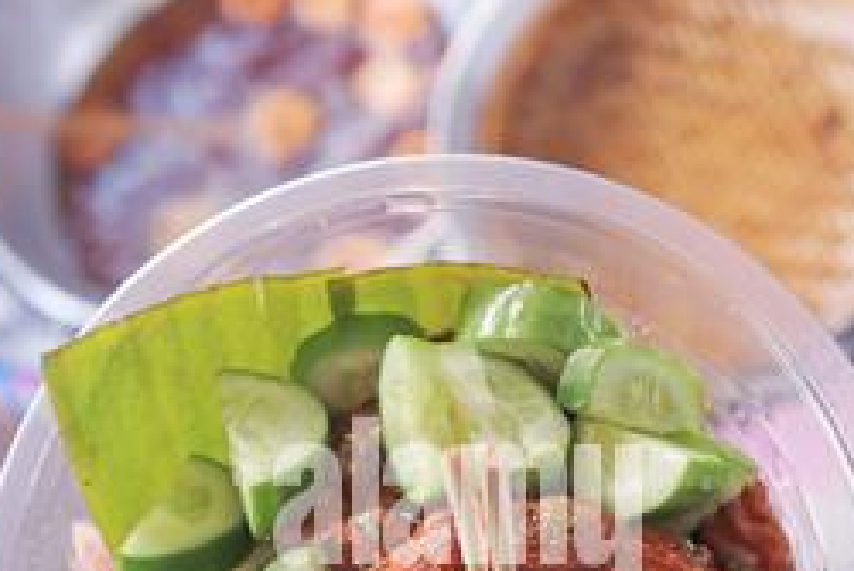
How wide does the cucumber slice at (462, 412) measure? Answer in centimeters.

3.1cm

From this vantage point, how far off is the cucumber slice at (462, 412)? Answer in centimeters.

46.3cm

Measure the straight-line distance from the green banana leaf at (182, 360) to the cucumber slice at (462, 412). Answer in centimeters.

5.2cm

